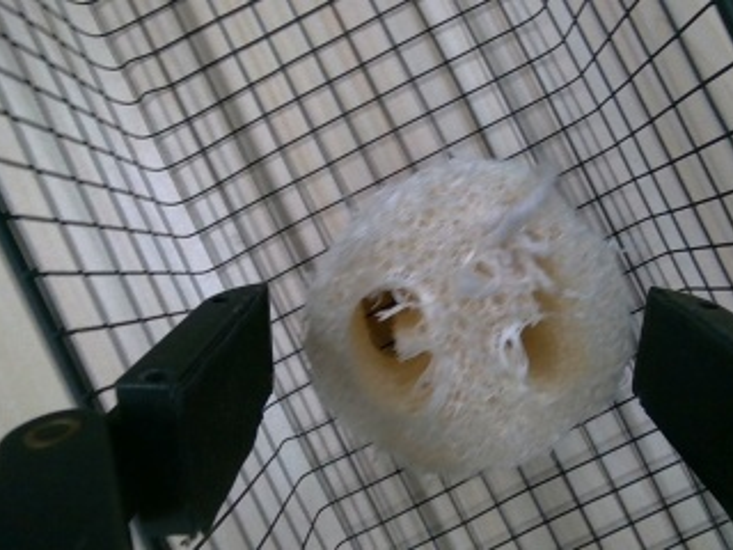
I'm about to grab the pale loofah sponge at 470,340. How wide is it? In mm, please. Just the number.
58
